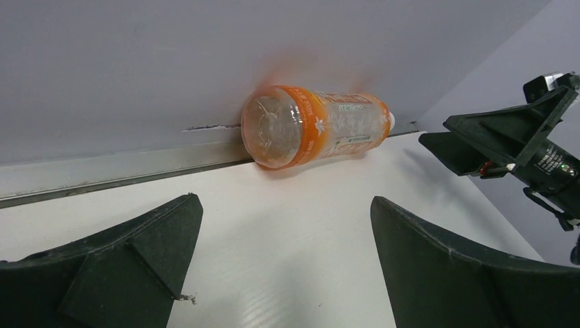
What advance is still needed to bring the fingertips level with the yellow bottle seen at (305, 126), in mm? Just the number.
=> 75
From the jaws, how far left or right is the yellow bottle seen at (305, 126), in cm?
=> 1.2 right
